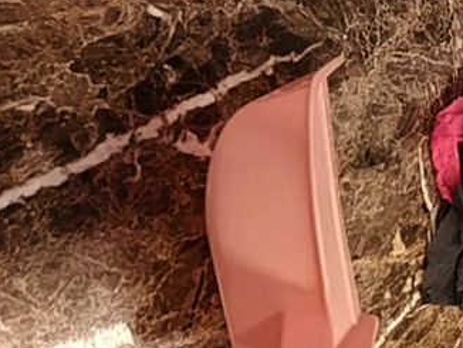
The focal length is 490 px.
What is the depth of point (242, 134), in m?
0.13
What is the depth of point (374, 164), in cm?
26.4
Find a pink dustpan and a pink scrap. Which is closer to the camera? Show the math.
Pink dustpan: at (301, 337), depth ~ 11.2 cm
Pink scrap: at (453, 121), depth ~ 29.6 cm
Comparison: 11.2 < 29.6
Closer to the camera: pink dustpan
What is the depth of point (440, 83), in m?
0.30
